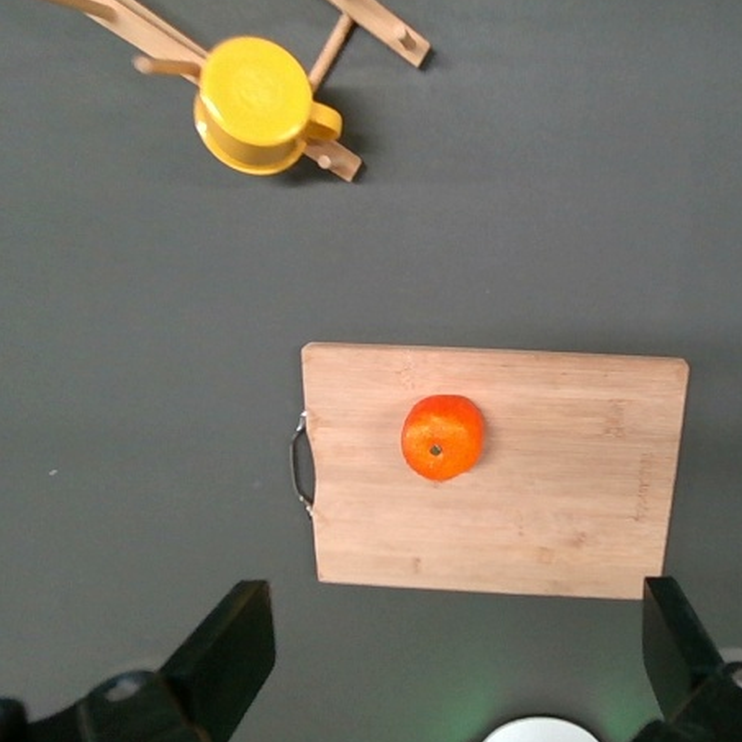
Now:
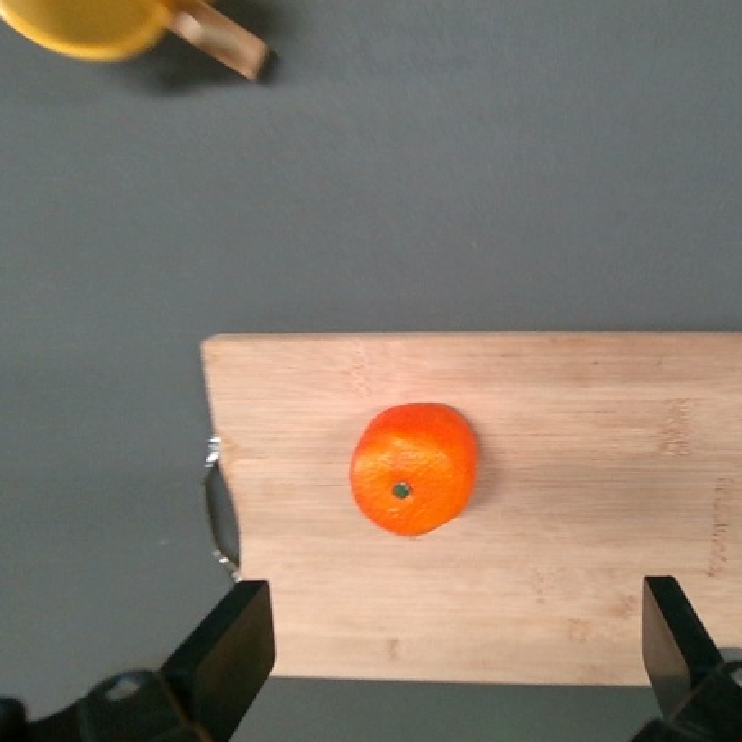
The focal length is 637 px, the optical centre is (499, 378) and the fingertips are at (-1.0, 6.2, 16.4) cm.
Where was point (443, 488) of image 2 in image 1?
[461, 451]
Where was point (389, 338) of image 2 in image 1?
[429, 350]
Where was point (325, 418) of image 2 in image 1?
[381, 402]
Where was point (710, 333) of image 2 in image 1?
[639, 356]
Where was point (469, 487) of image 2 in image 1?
[477, 452]
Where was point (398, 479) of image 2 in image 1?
[434, 443]
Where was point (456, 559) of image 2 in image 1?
[464, 502]
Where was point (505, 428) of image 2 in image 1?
[502, 413]
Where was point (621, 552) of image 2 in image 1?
[577, 501]
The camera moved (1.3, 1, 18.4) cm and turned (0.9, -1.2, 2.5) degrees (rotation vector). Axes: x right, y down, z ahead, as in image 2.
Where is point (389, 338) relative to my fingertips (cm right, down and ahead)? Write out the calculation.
In image 1: (429, 350)
Lens distortion: small
Corrected for the turn = (429, 350) rotated by (-0.9, 1.2, -2.5) degrees = (442, 363)
Parallax in x = 442 - 389 = 53 px
Pixels from centre = 442 - 499 = -57 px
Depth = (focal length · move right - pixels from centre · move ahead) / parallax = (637 · 1.3 - (-57) · 18.4) / 53 = (828.1 - (-1048.8)) / 53 = 1876.9 / 53 = 35.4 cm
Right of the camera = (x - centre x) · depth / focal length = (389 - 499) · 35.4 / 637 = -6.1 cm
Down from the camera = (y - centre y) · depth / focal length = (338 - 378) · 35.4 / 637 = -2.2 cm
Offset = (right, down, depth) - fingertips = (-6.1, -2.2, 35.4) - (-1.0, 6.2, 16.4) = (-5.1, -8.4, 19.0) cm
Would the fingertips close on that exact spot? no
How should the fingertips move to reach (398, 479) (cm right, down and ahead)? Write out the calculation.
In image 1: (434, 443)
Lens distortion: small
Corrected for the turn = (434, 443) rotated by (-0.9, 1.2, -2.5) degrees = (450, 455)
Parallax in x = 450 - 398 = 52 px
Pixels from centre = 450 - 499 = -49 px
Depth = (focal length · move right - pixels from centre · move ahead) / parallax = (637 · 1.3 - (-49) · 18.4) / 52 = (828.1 - (-901.6)) / 52 = 1729.7 / 52 = 33.3 cm
Right of the camera = (x - centre x) · depth / focal length = (398 - 499) · 33.3 / 637 = -5.3 cm
Down from the camera = (y - centre y) · depth / focal length = (479 - 378) · 33.3 / 637 = 5.3 cm
Offset = (right, down, depth) - fingertips = (-5.3, 5.3, 33.3) - (-1.0, 6.2, 16.4) = (-4.3, -0.9, 16.9) cm
Would the fingertips close on that exact spot? no
